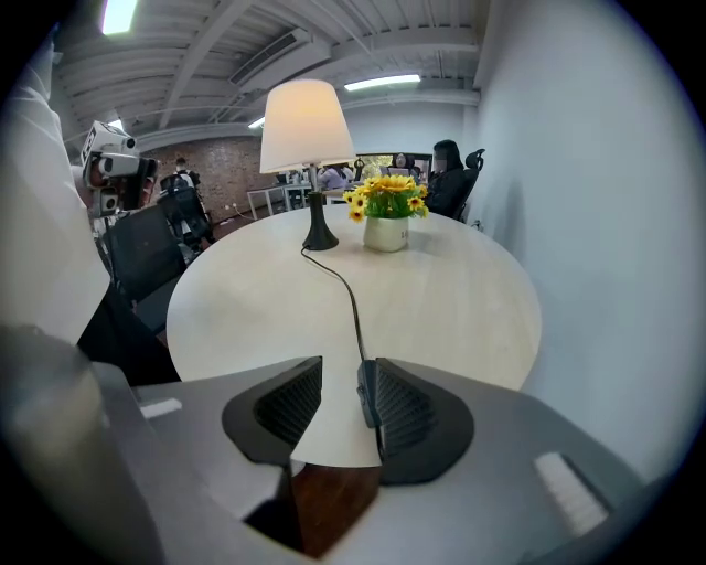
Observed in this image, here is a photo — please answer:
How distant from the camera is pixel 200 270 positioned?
331 mm

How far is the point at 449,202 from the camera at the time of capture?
1142 millimetres

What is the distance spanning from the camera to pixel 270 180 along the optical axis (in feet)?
14.528

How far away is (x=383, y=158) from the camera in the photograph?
3170 millimetres

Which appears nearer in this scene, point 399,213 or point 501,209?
point 399,213

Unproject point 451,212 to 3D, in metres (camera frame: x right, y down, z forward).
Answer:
(0.813, -0.521, 1.186)

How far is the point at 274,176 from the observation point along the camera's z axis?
14.639 feet

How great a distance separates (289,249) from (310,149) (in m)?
0.241

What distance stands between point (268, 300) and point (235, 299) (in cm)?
6.7

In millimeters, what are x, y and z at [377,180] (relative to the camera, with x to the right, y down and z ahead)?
(55, -205, 324)

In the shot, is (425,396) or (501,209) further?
(501,209)

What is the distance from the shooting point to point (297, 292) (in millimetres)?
269

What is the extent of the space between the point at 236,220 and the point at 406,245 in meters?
4.946

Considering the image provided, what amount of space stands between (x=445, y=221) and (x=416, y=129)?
353.4 centimetres

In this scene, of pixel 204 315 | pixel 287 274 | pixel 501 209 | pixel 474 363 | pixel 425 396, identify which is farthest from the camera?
pixel 501 209

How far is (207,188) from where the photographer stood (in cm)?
308.1

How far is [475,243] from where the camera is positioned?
429 millimetres

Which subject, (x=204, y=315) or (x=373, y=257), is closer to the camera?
(x=204, y=315)

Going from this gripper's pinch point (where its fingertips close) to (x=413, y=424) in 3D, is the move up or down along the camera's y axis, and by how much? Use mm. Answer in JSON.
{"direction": "down", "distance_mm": 21}

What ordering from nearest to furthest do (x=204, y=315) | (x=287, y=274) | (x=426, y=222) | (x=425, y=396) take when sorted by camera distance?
(x=425, y=396)
(x=204, y=315)
(x=287, y=274)
(x=426, y=222)

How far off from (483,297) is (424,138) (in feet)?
12.862

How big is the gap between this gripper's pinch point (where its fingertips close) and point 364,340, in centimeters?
9.4

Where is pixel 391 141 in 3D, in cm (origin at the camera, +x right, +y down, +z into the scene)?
(84.2, -289.8, 294.9)

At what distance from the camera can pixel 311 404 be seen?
0.094 m

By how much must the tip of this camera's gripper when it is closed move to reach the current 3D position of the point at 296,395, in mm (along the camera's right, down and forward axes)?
(-24, 12, -30)

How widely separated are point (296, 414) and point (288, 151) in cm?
35.7

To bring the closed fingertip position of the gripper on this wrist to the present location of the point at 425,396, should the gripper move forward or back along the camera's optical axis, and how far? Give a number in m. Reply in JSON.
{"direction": "back", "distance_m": 0.046}
